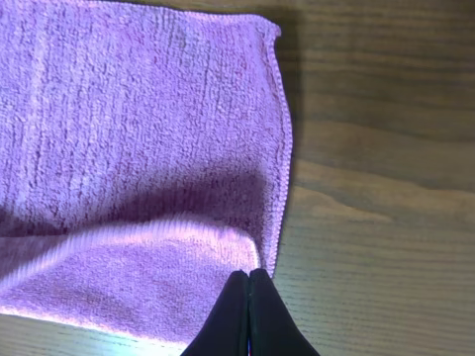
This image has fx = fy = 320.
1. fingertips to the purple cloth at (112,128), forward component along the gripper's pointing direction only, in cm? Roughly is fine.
Estimated 11 cm.
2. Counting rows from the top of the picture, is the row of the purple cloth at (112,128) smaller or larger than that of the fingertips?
The row number is smaller for the purple cloth at (112,128).
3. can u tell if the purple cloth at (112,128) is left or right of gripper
I'm going with left.
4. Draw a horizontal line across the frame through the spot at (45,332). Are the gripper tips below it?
No.
